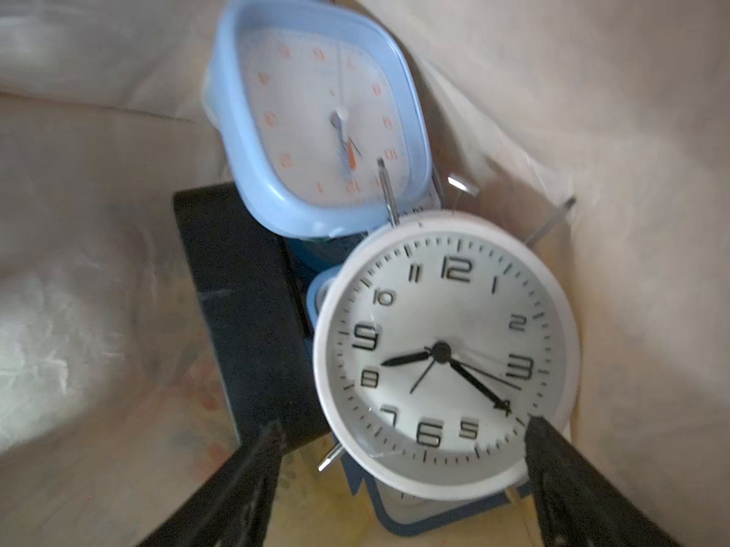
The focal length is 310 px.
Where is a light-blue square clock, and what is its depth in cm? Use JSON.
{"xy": [321, 118], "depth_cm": 13.0}
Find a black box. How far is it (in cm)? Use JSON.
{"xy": [246, 303], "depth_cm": 16.1}
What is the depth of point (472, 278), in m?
0.125
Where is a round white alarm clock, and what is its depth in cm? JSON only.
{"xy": [445, 354], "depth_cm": 12.6}
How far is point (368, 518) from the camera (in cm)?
17.7
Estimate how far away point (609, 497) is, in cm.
6.5
